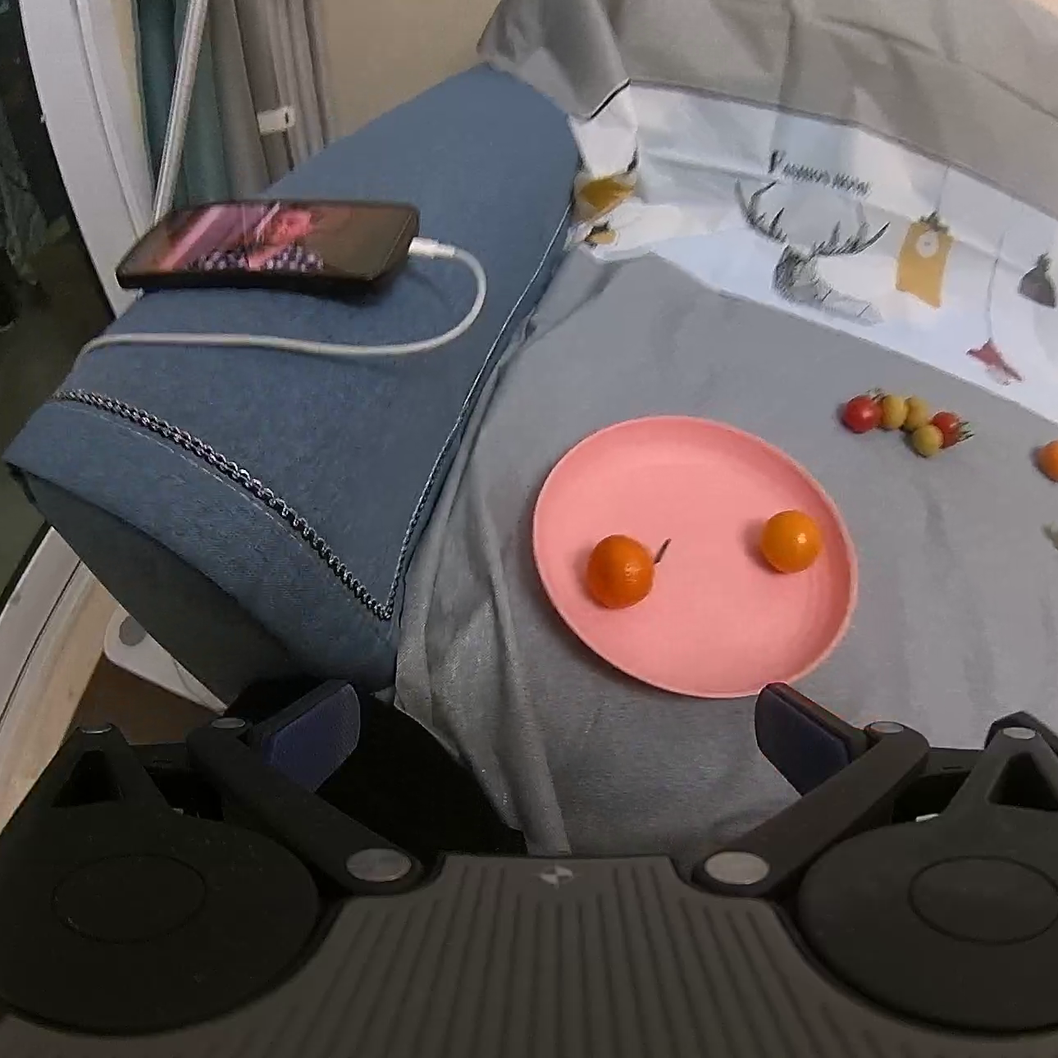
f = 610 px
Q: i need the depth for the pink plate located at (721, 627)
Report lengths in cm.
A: The depth is 34.0cm.
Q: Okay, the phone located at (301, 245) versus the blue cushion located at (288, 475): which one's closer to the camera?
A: It looks like the blue cushion is nearer.
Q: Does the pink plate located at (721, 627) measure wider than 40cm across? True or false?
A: False.
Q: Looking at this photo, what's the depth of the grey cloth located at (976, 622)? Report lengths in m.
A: Its depth is about 0.355m.
